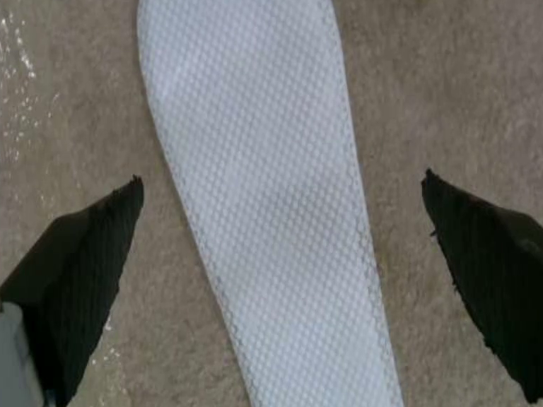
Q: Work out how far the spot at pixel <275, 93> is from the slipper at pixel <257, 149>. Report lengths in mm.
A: about 26 millimetres
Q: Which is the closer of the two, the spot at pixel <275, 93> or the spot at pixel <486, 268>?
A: the spot at pixel <486, 268>
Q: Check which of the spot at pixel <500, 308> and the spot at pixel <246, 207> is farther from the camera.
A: the spot at pixel <246, 207>
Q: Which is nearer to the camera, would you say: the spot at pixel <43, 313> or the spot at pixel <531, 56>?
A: the spot at pixel <43, 313>
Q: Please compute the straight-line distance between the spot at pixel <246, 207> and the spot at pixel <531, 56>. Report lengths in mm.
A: about 182 millimetres
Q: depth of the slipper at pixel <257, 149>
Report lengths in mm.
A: about 201 millimetres
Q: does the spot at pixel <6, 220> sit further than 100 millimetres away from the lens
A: yes
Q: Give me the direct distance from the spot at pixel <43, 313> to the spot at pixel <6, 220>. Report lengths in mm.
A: about 171 millimetres
